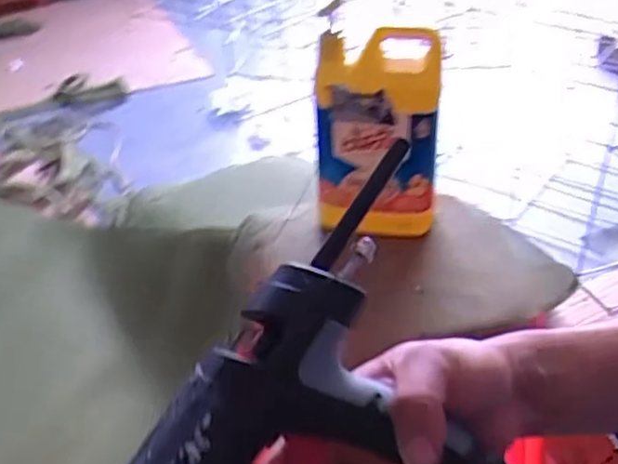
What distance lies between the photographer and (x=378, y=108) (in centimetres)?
75.8

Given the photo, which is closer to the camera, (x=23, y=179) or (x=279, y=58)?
(x=23, y=179)

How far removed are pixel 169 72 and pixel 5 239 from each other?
1.403 m

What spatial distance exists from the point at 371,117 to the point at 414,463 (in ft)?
1.573

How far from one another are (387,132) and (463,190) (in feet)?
3.361

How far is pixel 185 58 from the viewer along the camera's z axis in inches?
108.07

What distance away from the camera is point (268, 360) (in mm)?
348

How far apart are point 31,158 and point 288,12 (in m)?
0.840

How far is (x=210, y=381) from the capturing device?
34.1 centimetres

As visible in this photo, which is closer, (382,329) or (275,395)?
(275,395)

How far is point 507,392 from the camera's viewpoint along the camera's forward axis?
0.388 metres

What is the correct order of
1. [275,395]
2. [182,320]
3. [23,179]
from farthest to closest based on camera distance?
[23,179], [182,320], [275,395]

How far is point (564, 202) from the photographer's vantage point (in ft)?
5.603

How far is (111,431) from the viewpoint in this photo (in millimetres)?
1155

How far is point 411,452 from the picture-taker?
0.351 m

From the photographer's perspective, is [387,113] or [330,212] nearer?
[387,113]

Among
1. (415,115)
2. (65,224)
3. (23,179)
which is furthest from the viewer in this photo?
(23,179)

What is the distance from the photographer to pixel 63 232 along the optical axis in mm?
1635

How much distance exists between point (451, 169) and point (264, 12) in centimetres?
74.4

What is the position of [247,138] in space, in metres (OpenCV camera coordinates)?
(-0.183, -0.281, 2.119)

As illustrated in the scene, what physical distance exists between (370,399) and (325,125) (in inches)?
18.76

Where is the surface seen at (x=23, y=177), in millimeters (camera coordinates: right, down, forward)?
(-758, -146, 1915)

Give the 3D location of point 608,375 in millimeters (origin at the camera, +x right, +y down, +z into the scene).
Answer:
(186, 89, 428)
